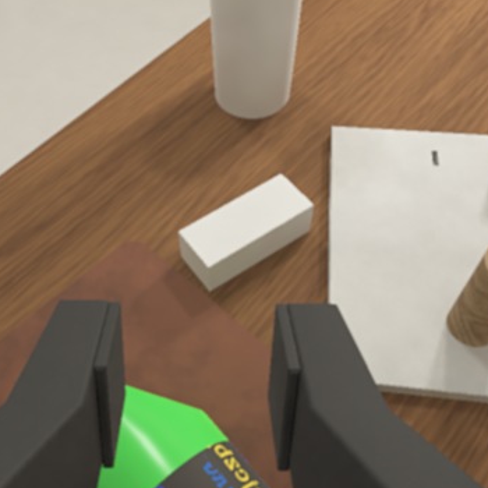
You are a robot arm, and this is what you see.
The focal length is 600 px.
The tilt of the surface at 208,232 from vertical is 90 degrees.
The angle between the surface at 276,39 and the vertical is 1 degree.
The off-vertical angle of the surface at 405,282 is 90 degrees.
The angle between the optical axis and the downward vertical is 35 degrees.
